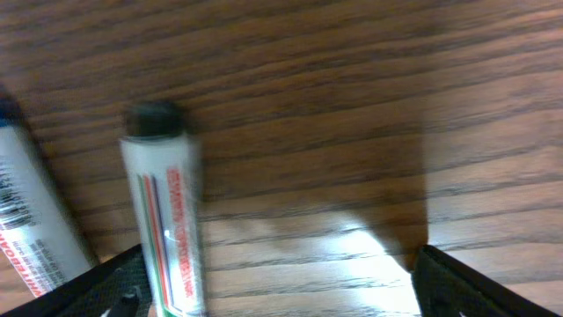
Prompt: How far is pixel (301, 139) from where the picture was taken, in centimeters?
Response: Pixel (301, 139) sits about 8 centimeters away.

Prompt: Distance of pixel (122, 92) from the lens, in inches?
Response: 3 inches.

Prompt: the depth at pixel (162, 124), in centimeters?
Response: I'd estimate 8 centimeters.

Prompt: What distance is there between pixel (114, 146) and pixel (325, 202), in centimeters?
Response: Close to 7 centimeters.

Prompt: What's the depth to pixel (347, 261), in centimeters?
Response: The depth is 10 centimeters.

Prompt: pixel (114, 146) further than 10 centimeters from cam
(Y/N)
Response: N

